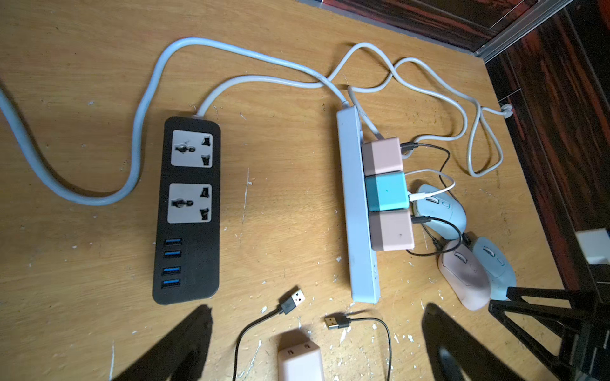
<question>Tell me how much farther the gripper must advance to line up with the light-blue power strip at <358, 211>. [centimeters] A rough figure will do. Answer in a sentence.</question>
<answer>The gripper's remaining advance to be level with the light-blue power strip at <358, 211> is 15 centimeters.</answer>
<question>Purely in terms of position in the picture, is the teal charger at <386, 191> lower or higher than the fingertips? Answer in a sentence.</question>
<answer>In the picture, the teal charger at <386, 191> appears higher than the fingertips.</answer>
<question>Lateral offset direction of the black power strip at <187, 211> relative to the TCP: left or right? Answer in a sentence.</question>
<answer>Measured against the claw, the black power strip at <187, 211> lies left.</answer>
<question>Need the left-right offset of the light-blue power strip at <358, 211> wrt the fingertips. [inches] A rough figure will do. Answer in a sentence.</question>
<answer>The left/right gap between the gripper fingers and the light-blue power strip at <358, 211> measures 2 inches right.</answer>
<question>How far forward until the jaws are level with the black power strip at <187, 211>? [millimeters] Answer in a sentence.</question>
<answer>The forward offset of the black power strip at <187, 211> from the gripper's fingertips along the gripper's pointing direction is 96 millimeters.</answer>
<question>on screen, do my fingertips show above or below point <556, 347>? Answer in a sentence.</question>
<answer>In the frame, the fingertips are above point <556, 347>.</answer>
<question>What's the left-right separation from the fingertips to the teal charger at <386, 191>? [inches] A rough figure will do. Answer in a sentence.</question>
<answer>The sideways correction needed to align the end effector with the teal charger at <386, 191> is 3 inches right.</answer>
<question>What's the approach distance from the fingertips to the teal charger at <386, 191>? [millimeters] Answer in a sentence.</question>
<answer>Measured along the approach axis, the fingertips are short of the teal charger at <386, 191> by 155 millimeters.</answer>
